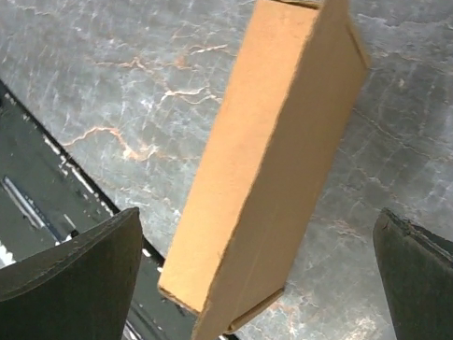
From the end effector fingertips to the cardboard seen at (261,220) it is 52 millimeters.
